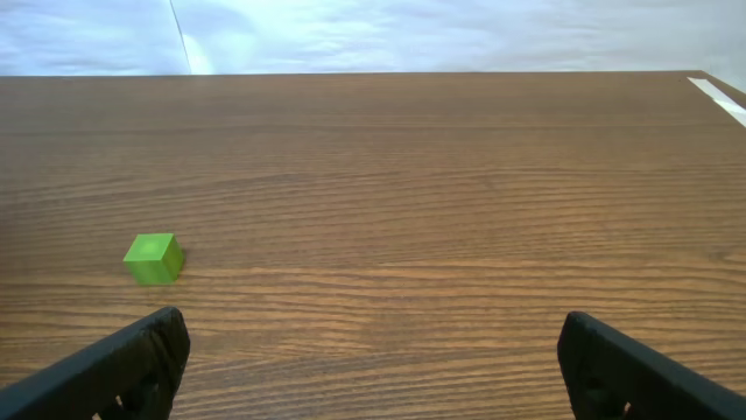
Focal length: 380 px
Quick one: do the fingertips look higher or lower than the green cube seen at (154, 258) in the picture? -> lower
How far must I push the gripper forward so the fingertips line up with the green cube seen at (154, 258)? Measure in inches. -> 5.7 in
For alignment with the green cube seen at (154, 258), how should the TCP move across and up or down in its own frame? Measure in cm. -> 15.5 cm left, 8.0 cm down
